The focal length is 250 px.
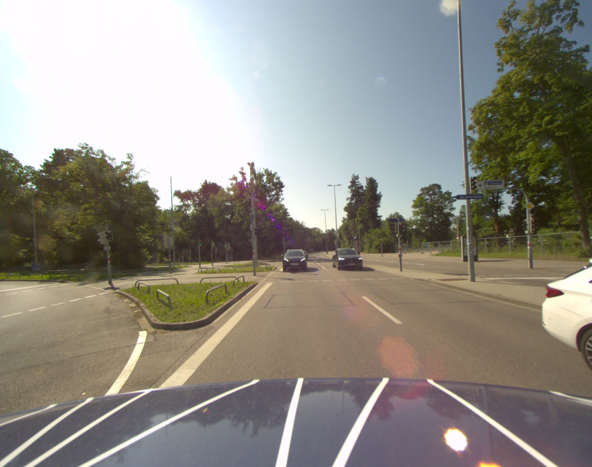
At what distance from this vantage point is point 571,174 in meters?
18.3

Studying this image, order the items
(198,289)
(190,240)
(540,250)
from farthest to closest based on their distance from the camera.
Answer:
(190,240)
(540,250)
(198,289)

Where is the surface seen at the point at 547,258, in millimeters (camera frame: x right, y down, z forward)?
(20689, 2073, 20221)

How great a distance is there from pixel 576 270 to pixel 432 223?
282 ft

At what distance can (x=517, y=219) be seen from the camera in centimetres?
3074

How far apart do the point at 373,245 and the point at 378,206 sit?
1766cm

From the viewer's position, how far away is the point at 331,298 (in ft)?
27.9

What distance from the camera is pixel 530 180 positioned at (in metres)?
24.6

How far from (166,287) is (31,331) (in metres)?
5.49

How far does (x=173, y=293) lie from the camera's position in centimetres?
897

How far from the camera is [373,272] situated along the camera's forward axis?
55.9ft

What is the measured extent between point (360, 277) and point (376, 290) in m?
4.77

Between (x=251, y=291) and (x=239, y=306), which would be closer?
(x=239, y=306)

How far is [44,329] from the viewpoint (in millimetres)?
6126

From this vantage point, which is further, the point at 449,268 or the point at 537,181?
the point at 537,181

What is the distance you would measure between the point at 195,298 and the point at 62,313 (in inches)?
157

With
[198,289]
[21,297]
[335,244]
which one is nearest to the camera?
[198,289]

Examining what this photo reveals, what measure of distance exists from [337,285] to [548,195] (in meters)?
27.8

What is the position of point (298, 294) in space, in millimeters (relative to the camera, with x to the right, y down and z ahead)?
(96, 2330, 9381)

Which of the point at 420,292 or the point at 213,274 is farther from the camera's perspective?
the point at 213,274

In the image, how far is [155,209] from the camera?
34872mm

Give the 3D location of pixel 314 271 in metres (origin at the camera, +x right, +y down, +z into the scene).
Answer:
(1.38, 2.92, 18.85)

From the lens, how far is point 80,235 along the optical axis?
48783 mm
